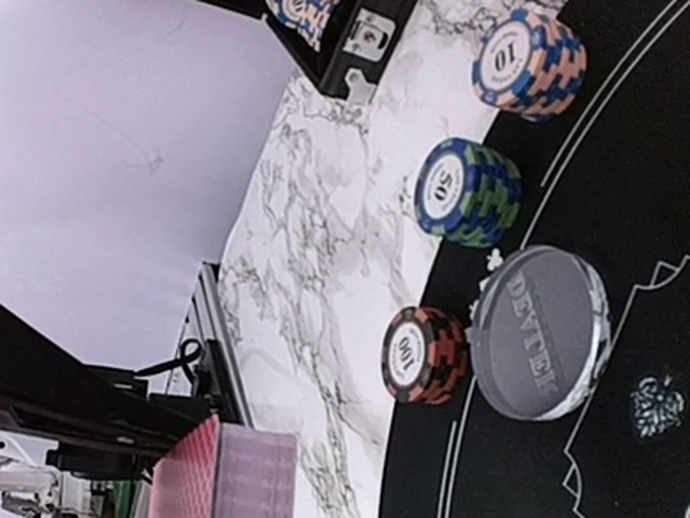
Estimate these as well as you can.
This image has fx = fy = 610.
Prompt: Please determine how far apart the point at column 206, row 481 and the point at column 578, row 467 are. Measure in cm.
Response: The distance is about 13.0cm.

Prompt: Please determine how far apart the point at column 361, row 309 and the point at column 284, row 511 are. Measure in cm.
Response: The distance is about 23.2cm.

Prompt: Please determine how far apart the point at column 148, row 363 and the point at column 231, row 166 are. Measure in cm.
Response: The distance is about 28.1cm.

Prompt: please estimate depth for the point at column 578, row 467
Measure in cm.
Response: Approximately 17.7cm.

